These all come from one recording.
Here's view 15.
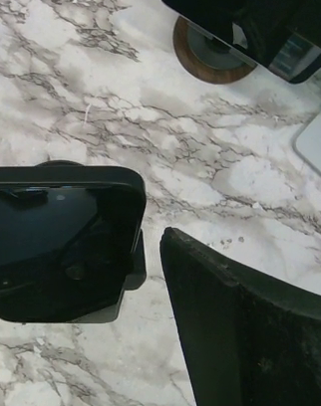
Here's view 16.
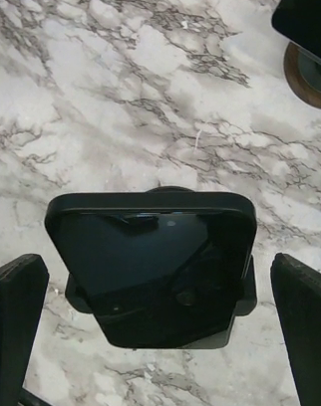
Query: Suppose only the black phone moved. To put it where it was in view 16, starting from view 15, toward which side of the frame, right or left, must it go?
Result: Right
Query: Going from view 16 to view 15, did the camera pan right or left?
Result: Right
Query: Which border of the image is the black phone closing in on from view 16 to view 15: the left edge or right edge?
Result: Left edge
